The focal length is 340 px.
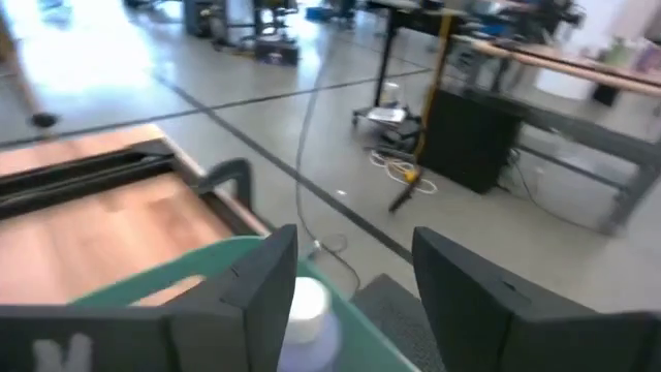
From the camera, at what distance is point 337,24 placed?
5.612 m

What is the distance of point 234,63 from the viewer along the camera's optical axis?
399.8 cm

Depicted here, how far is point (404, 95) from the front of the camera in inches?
133.88

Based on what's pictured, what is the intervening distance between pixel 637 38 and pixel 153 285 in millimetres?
2543

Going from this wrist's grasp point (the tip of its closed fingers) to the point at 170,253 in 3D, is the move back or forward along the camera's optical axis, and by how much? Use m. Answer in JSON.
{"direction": "forward", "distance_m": 0.287}

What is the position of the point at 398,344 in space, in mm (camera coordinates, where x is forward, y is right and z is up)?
(517, 109, -243)

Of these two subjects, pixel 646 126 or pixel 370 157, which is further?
pixel 646 126

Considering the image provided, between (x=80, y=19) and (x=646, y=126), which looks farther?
(x=80, y=19)

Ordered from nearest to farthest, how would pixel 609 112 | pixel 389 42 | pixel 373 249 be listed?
pixel 373 249, pixel 389 42, pixel 609 112

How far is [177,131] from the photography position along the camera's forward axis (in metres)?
2.466

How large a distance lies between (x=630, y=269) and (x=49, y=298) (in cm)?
241.9

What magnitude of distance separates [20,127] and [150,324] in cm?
304.2

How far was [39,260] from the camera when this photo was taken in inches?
14.35

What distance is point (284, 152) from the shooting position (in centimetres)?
237.2

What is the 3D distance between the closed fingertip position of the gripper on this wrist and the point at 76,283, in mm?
371

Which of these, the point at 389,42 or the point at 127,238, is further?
the point at 389,42

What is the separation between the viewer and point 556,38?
233.1 centimetres

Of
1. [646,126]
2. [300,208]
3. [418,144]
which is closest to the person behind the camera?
[300,208]

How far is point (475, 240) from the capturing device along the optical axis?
1.831 m

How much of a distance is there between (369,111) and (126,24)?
171.49 inches

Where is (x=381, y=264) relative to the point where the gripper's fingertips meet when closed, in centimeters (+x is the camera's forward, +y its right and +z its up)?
(148.4, 24.4, -34.2)

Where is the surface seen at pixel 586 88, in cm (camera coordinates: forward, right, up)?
(385.9, 300.8, 116.3)

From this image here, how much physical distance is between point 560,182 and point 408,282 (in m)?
1.739

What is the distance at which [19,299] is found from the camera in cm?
32.6

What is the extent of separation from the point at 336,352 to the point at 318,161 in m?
2.162

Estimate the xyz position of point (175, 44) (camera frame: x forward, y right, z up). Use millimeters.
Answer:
(4432, -2043, 1910)

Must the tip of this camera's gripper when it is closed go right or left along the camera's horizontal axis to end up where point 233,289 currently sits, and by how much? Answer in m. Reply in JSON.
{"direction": "left", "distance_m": 0.028}
